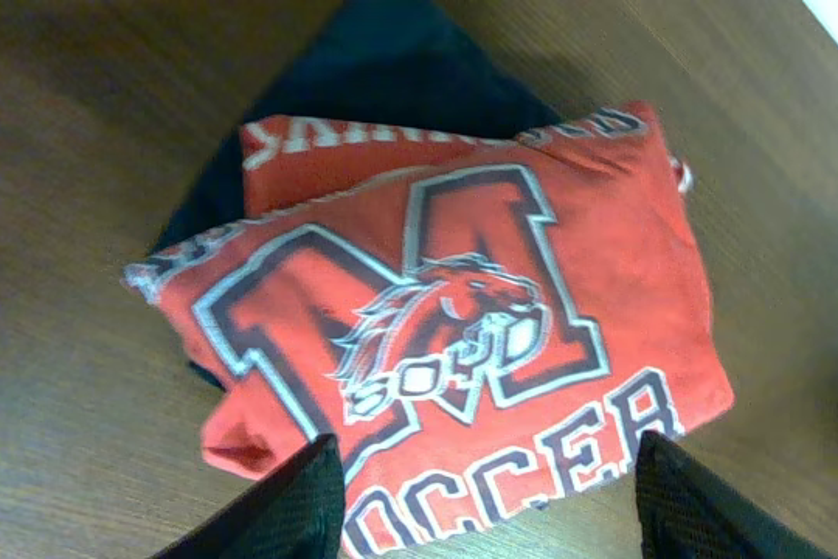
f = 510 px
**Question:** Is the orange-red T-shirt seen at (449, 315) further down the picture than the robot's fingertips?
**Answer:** No

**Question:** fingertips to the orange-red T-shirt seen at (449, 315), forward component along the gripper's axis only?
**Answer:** About 4.2 in

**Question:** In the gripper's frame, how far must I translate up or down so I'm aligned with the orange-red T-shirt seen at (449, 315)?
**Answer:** Down: 1.2 in

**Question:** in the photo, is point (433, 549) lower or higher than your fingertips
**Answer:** Lower

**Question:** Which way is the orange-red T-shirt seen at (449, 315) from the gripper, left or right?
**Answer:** Left

